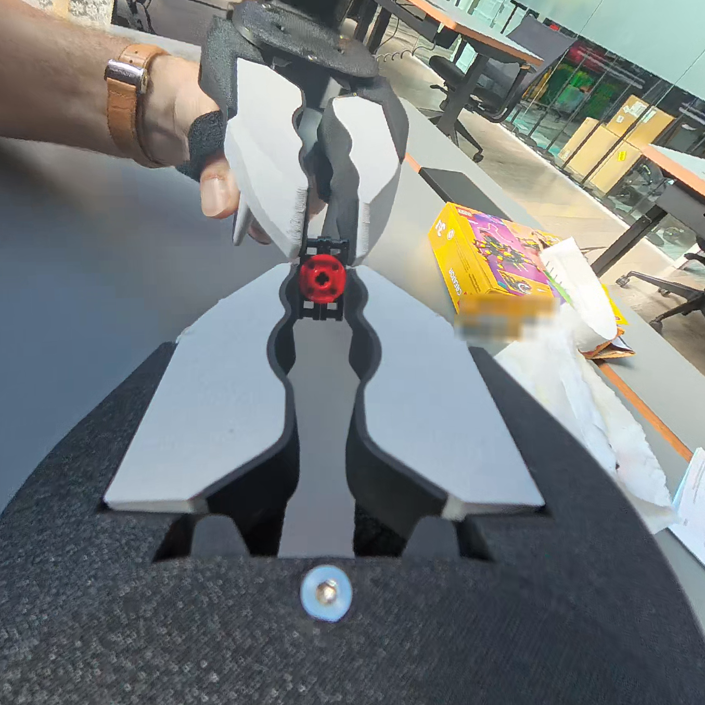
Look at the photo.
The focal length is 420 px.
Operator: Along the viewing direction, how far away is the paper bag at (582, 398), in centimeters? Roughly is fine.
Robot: 24
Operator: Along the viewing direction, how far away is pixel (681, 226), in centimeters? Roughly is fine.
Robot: 339
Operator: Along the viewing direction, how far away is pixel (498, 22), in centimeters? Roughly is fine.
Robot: 405
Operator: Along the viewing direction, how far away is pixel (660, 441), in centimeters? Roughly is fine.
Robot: 40
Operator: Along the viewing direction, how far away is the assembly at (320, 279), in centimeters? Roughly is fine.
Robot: 14
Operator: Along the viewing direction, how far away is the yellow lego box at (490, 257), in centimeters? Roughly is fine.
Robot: 39
